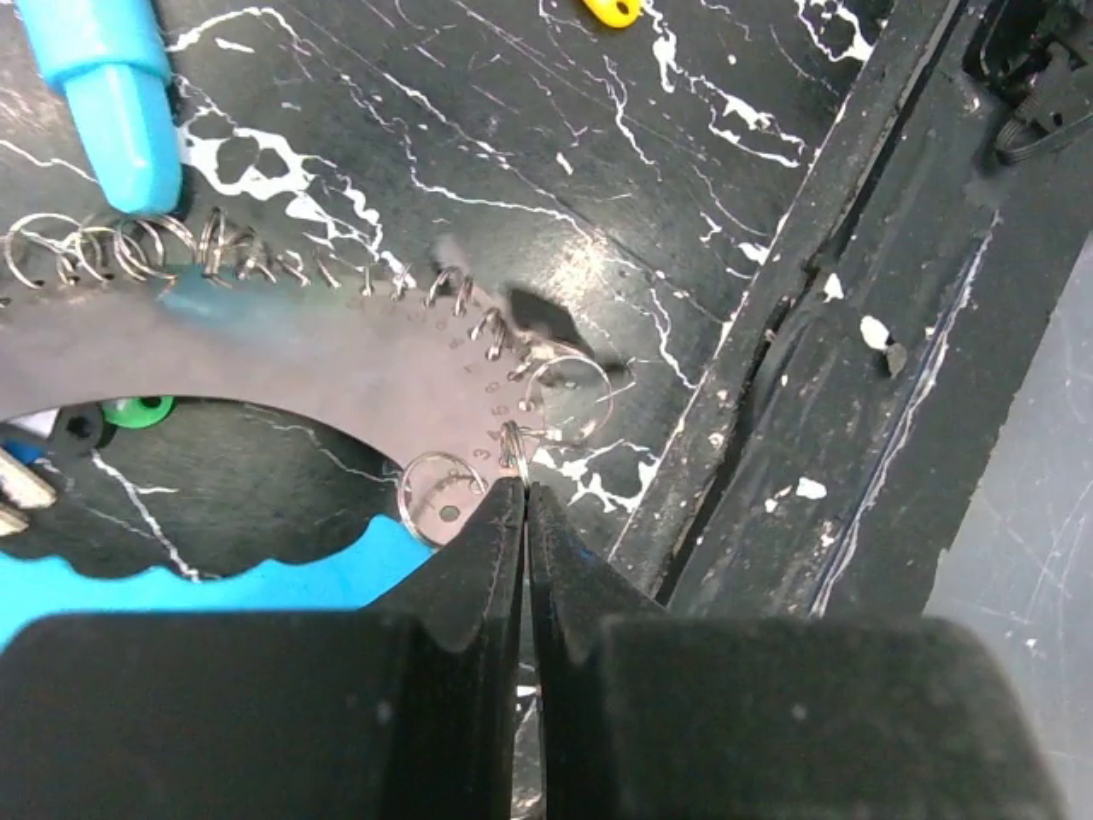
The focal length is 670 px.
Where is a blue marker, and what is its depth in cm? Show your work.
Pixel: (99, 55)
Endpoints: (72, 113), (170, 80)
Size in pixels = sqrt((170 - 72)^2 + (113 - 80)^2) = 103 px
Physical size ≈ 2.7 cm
Distance = focal length * physical size / size in pixels = 670 * 2.7 / 103 = 17.6 cm
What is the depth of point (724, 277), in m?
0.266
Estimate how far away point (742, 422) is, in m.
0.278
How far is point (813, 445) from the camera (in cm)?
28.5
